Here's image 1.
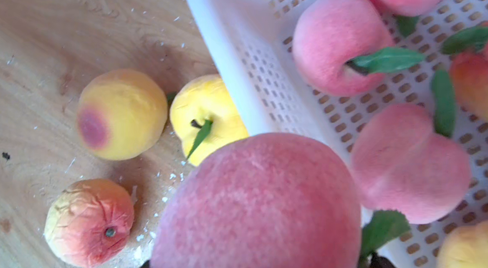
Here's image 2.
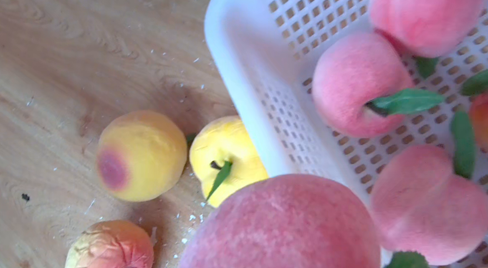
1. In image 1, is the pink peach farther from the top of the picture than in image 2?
no
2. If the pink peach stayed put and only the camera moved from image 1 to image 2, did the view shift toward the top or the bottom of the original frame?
the top
